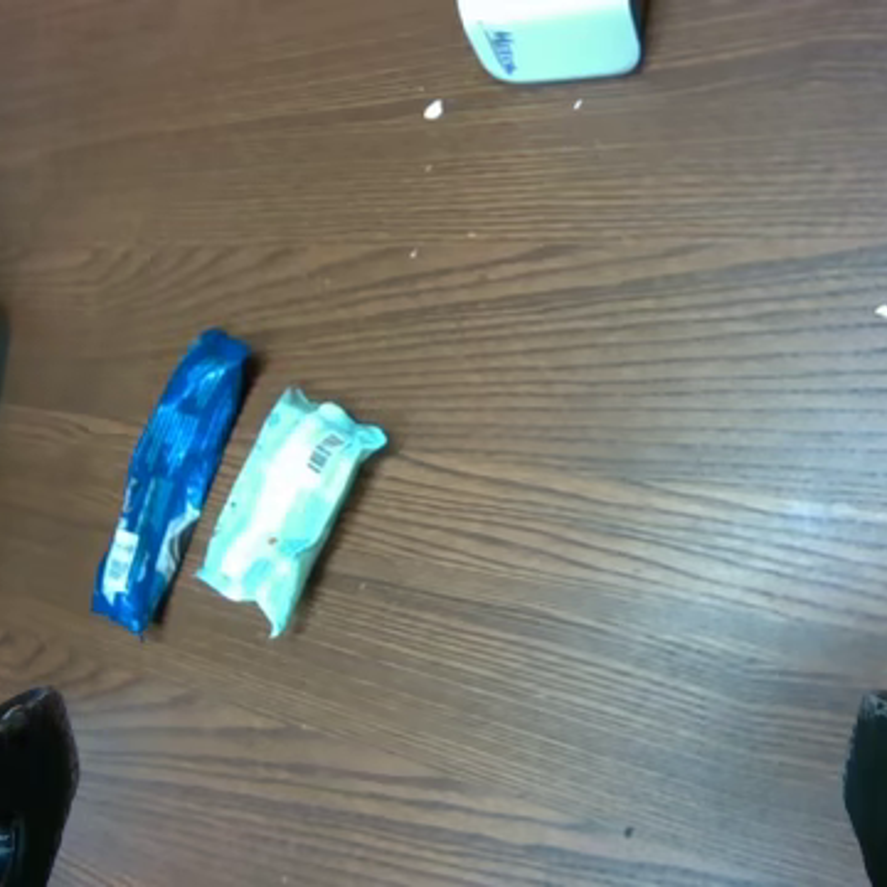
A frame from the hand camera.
Is the width of the long blue packet at (181,444) too great for fingers that open to 8cm?
A) Yes
B) No
Answer: B)
In camera-relative terms, what left/right, up/down and forward/back movement carries the teal packet at (311,452) to the position of the long blue packet at (181,444)?
A) 8.9cm left / 0.4cm up / 5.0cm forward
B) 8.9cm right / 0.4cm up / 5.0cm forward
Answer: A)
